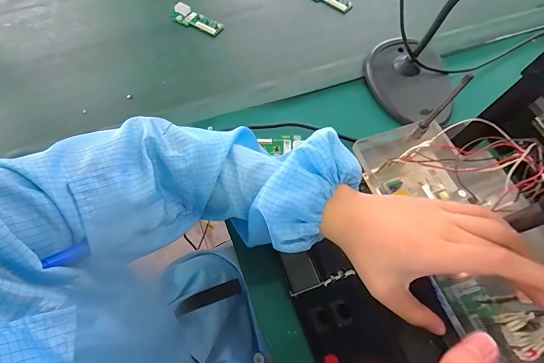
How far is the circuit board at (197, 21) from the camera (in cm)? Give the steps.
Edge pixels: (173, 7), (219, 33)
Physical span ~ 9.6 cm
Span in pixels = sqrt((219 - 173)**2 + (33 - 7)**2) = 53 px
Focal length ~ 320 px
Distance = focal length * physical span / span in pixels = 320 * 9.6 / 53 = 58.0 cm
